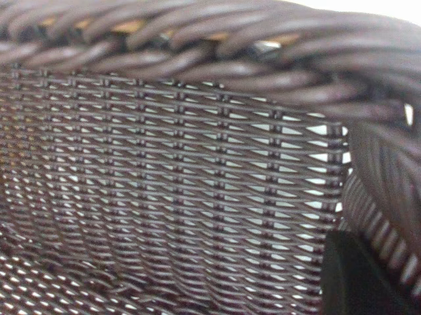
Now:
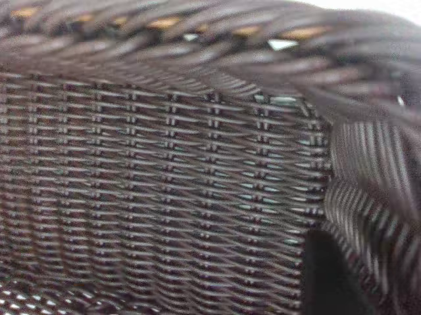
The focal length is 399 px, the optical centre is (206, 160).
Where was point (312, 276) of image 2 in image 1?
on the gripper
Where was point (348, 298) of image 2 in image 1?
on the gripper
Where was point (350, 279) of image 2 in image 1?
on the gripper
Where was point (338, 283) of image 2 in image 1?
on the gripper
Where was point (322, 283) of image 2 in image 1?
on the gripper
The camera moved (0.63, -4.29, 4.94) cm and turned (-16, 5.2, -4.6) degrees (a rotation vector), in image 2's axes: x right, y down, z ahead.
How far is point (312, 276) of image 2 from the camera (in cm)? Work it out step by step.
Same point in image 1: it moves with the camera, so can't triangulate
Depth ≈ 10.4 cm
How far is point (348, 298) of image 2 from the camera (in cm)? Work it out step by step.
Same point in image 1: it moves with the camera, so can't triangulate
Depth ≈ 8.8 cm
